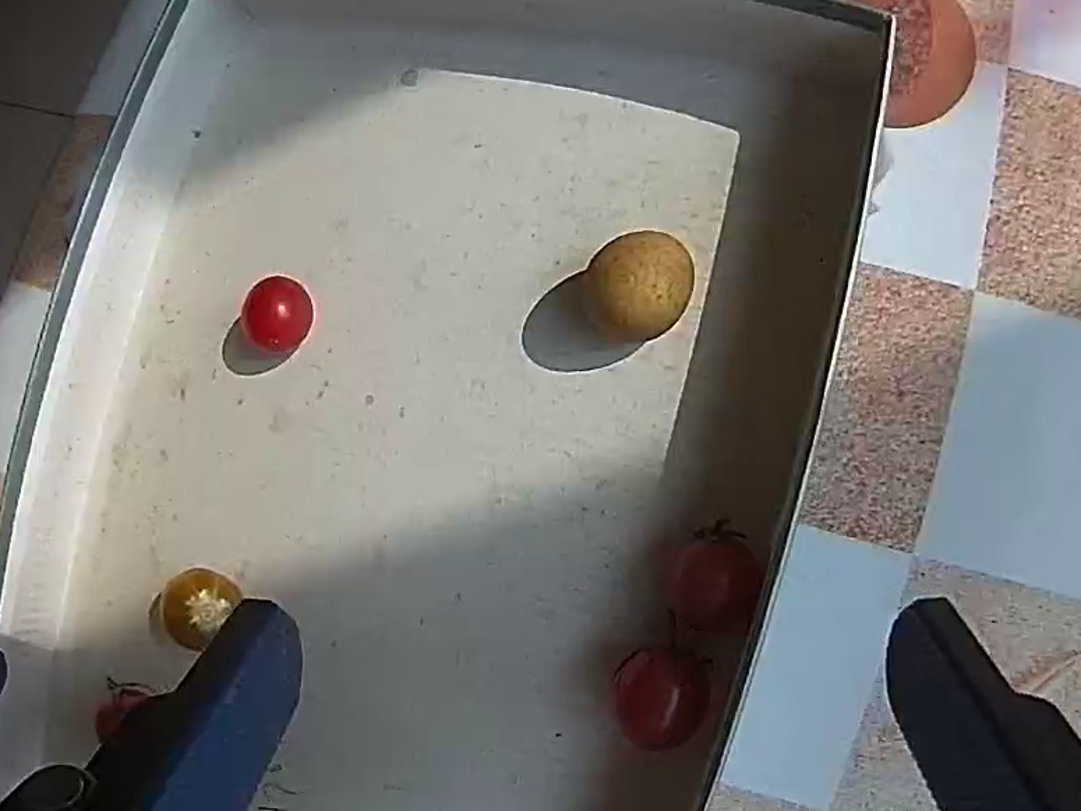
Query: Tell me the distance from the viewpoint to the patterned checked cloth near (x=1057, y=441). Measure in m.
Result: Roughly 0.188 meters from the viewpoint.
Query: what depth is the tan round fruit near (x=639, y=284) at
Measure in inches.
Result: The camera is 7.6 inches from the tan round fruit near (x=639, y=284).
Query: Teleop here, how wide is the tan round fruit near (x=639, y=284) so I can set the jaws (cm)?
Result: It measures about 2.5 centimeters.
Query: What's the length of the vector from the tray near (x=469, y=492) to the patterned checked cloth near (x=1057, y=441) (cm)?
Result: Around 14.8 centimeters.
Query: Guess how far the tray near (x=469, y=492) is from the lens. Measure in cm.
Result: 21.4 centimeters or so.
